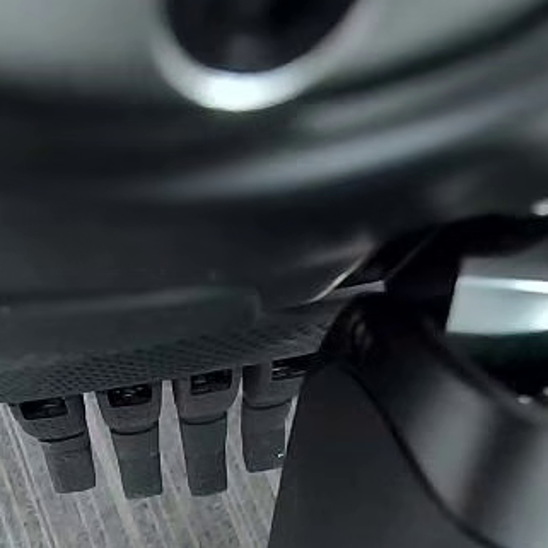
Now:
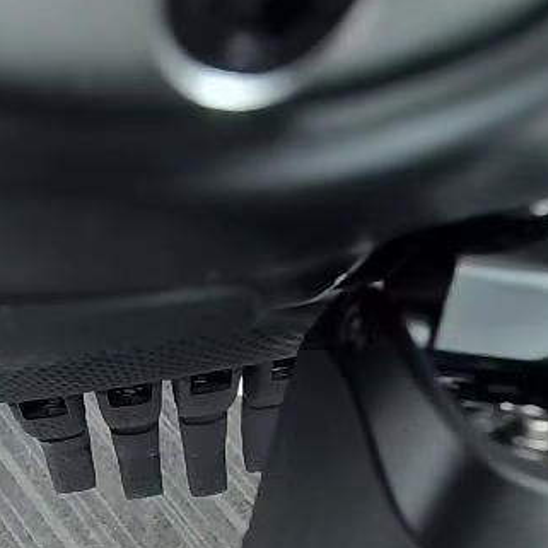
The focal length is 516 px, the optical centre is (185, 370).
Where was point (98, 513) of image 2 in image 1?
hidden
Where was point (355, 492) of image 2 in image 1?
on the gripper
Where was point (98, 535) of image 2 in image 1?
hidden
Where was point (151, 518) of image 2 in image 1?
hidden
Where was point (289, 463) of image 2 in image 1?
on the gripper
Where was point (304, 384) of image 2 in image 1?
on the gripper
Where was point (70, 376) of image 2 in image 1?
on the gripper
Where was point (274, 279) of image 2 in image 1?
on the gripper
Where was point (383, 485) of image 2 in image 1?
on the gripper
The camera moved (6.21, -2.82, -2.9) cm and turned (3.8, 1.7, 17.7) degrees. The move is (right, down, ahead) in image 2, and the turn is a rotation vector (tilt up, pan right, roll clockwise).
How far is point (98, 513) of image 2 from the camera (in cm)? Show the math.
In image 1: hidden, so can't triangulate
Depth by eye: about 52.3 cm
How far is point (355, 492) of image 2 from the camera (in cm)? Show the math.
In image 1: it moves with the camera, so can't triangulate
Depth by eye: about 5.6 cm
